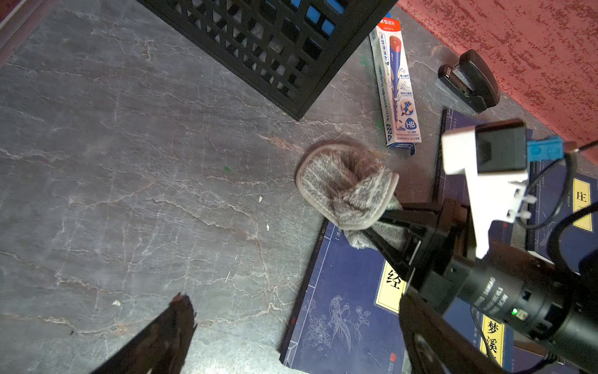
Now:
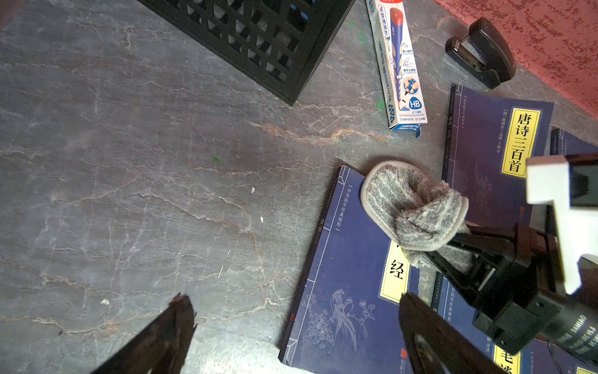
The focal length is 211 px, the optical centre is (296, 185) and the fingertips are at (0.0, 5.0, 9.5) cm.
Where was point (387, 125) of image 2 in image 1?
[384, 142]
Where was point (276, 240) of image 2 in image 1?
[281, 248]
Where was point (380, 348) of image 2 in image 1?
[371, 352]
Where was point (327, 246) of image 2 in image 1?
[327, 254]
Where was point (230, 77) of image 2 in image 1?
[242, 92]
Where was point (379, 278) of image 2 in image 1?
[376, 287]
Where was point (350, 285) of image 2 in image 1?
[348, 292]
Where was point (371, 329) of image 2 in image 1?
[365, 334]
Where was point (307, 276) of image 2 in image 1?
[308, 282]
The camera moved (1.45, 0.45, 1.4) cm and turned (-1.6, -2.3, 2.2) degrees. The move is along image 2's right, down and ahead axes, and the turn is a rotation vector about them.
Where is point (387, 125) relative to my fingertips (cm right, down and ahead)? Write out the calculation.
Match in image 1: (384, 142)
Lens distortion: small
Corrected for the turn = (384, 142) rotated by (1.6, 2.3, -2.2) degrees = (393, 131)
Disparity in x = 393 - 387 = 6 px, too small to triangulate
Depth ≈ 27.3 cm
Right of the camera ≈ 11.8 cm
Down from the camera ≈ -7.3 cm
From the fingertips = (right, down, depth) - fingertips = (11.8, -7.3, 27.3) - (0.0, 5.0, 9.5) = (11.8, -12.3, 17.8) cm
Would closing now pinch that exact spot? no
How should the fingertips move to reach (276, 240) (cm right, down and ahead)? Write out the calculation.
Match in image 1: (281, 248)
Lens distortion: small, but non-square pixels can throw off triangulation
Depth ≈ 21.3 cm
Right of the camera ≈ -2.0 cm
Down from the camera ≈ 5.2 cm
From the fingertips = (right, down, depth) - fingertips = (-2.0, 5.2, 21.3) - (0.0, 5.0, 9.5) = (-2.0, 0.2, 11.8) cm
Would closing now pinch that exact spot? no
